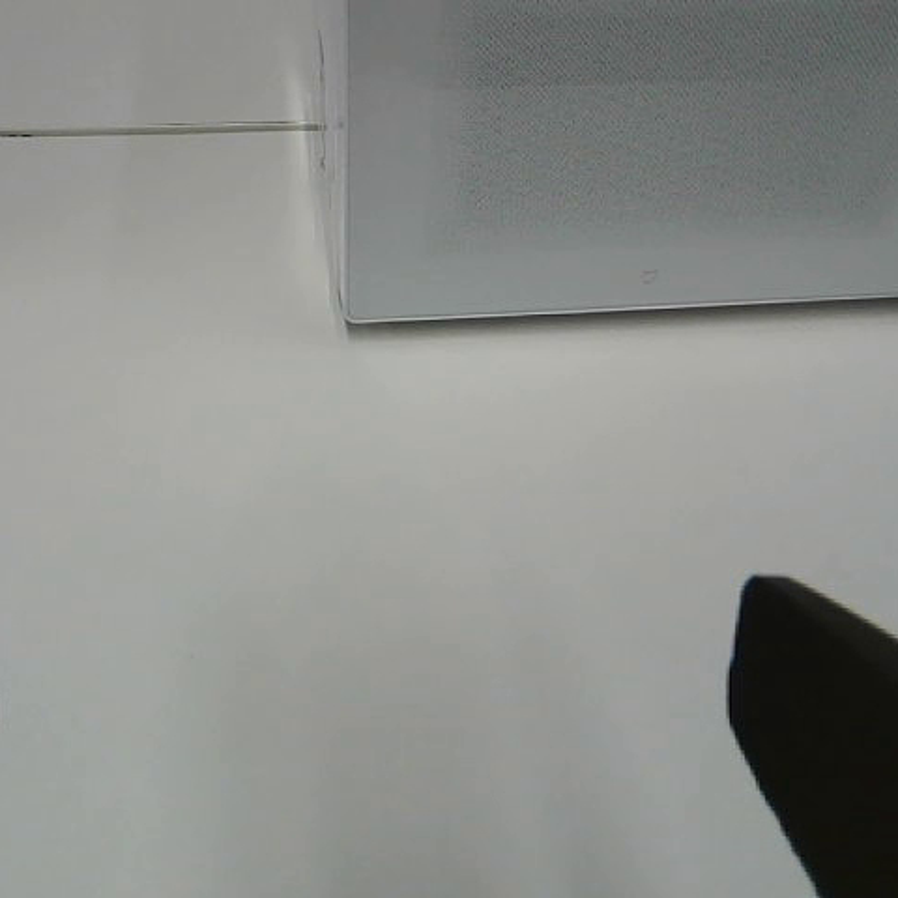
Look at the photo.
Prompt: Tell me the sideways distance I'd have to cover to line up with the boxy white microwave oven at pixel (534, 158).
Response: 0.083m right

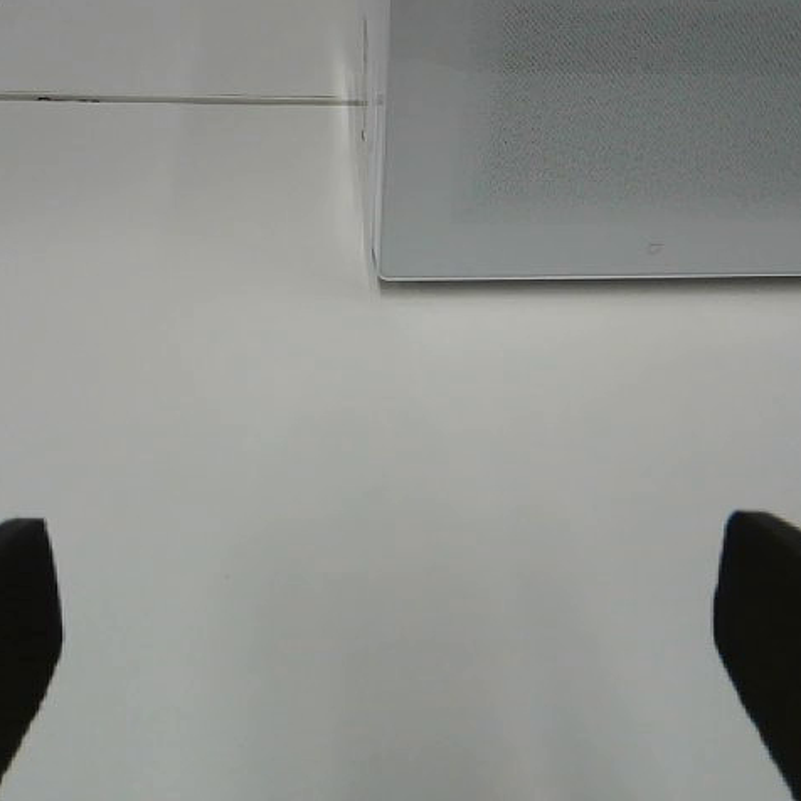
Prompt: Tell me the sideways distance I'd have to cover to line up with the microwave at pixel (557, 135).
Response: 0.094m right

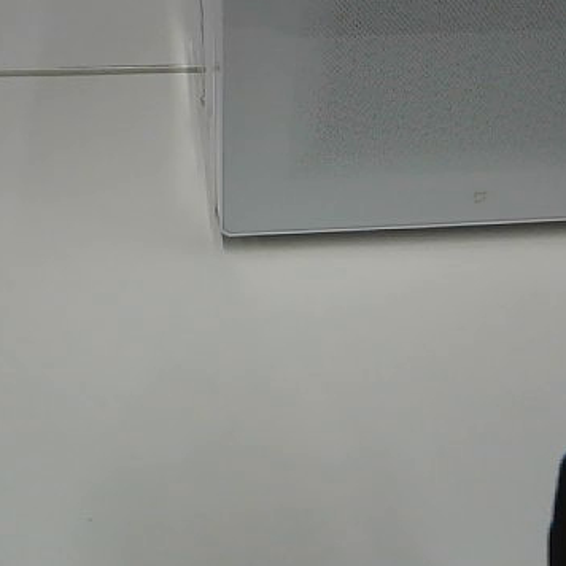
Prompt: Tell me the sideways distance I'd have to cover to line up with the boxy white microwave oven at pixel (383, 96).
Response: 0.083m right

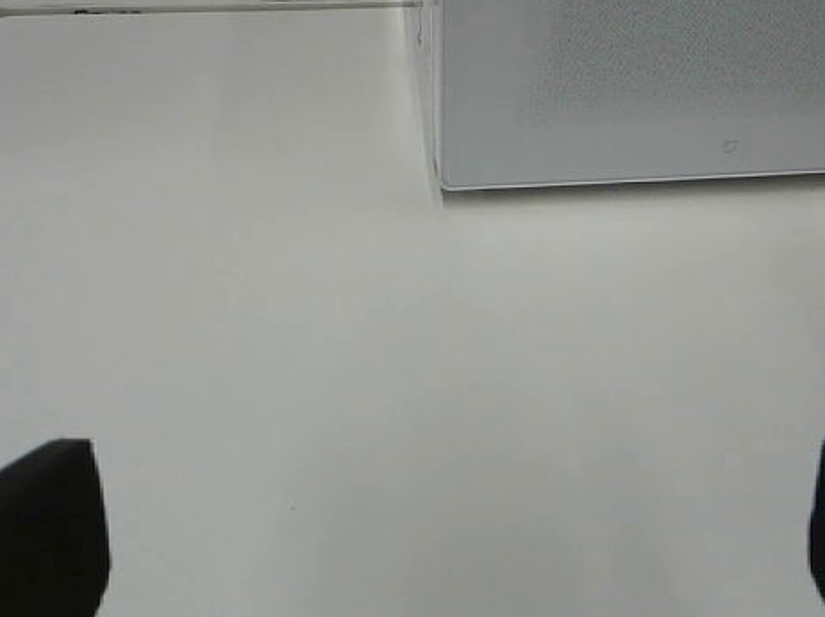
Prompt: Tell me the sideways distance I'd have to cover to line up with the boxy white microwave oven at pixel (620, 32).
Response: 0.081m right

